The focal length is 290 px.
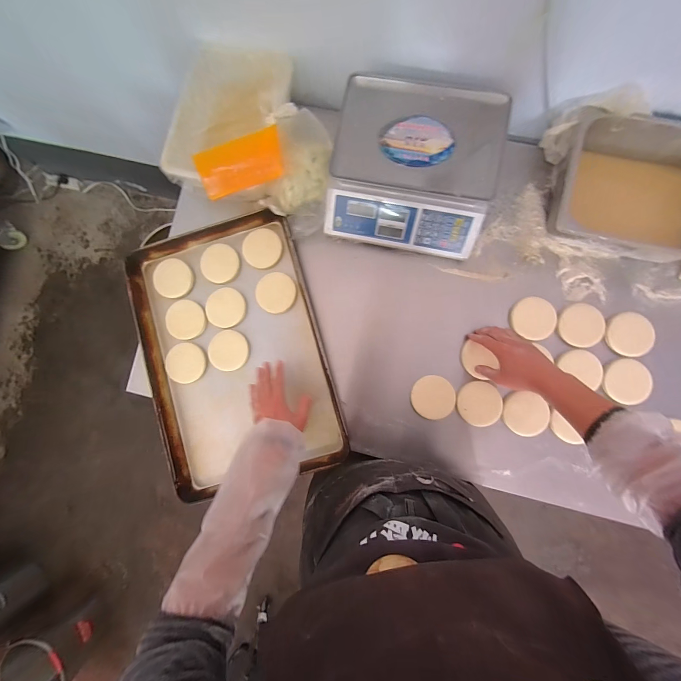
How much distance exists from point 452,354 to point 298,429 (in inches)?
17.31

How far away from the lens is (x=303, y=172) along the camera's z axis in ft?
2.062

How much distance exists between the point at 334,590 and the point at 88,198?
221.8 cm

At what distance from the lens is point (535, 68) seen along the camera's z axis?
0.522 m

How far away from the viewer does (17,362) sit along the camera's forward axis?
5.285 feet

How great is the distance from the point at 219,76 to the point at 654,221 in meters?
1.034

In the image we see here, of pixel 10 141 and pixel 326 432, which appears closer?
pixel 326 432

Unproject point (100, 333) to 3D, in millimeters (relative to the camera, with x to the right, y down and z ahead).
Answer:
(-1369, -41, 1631)

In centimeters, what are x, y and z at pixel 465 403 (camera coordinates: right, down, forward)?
(27.9, 14.1, 64.1)

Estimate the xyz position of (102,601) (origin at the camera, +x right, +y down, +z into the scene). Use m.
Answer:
(-1.258, 1.378, 1.513)

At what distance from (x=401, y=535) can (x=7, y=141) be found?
7.427 feet

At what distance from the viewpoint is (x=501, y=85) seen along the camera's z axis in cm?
57.0

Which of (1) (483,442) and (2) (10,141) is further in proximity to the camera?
(2) (10,141)

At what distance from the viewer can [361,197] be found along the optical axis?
0.609 meters

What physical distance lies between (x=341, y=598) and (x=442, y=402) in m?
0.462

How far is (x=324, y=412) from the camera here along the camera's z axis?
0.677m

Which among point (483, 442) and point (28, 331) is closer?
point (483, 442)

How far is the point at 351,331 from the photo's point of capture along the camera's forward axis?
78.0 cm

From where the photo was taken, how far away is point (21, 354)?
5.328ft

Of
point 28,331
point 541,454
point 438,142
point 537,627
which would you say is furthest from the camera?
point 28,331

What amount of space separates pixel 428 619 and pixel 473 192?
0.653m

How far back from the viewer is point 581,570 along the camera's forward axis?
1.345m

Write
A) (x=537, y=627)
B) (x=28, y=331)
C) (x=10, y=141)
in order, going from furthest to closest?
(x=28, y=331), (x=10, y=141), (x=537, y=627)
